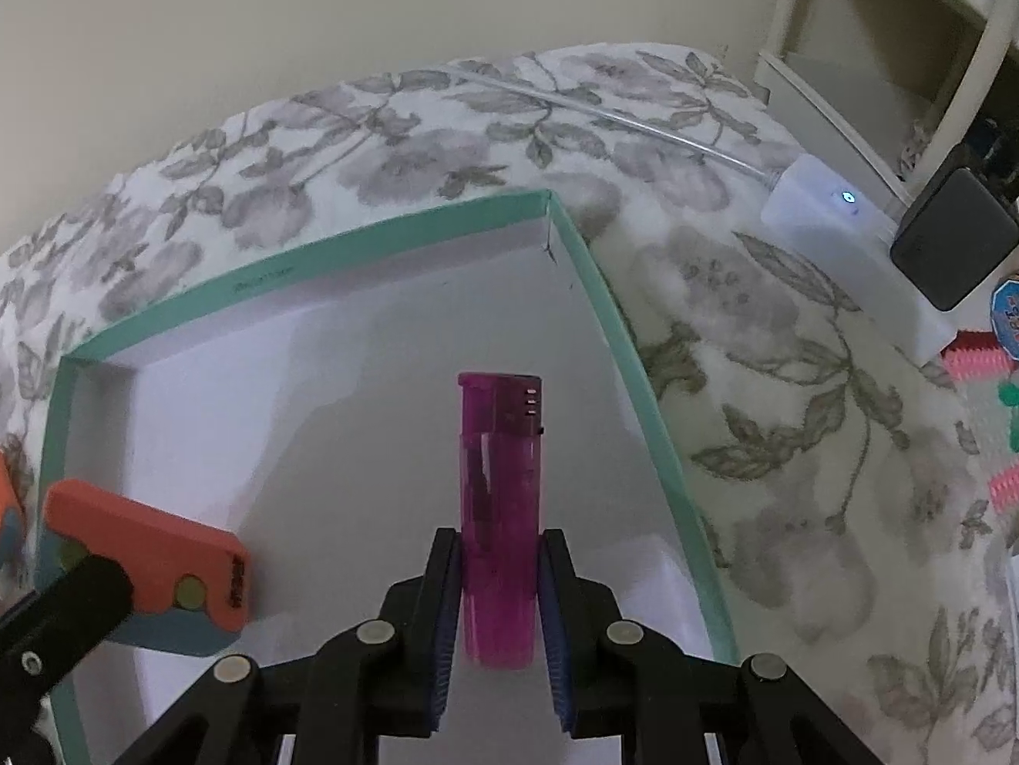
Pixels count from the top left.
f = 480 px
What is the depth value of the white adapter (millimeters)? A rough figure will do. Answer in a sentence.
It's roughly 163 mm from the lens.
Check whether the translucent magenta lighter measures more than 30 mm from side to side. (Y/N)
N.
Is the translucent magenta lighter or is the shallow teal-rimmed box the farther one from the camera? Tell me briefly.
The shallow teal-rimmed box, I'd say.
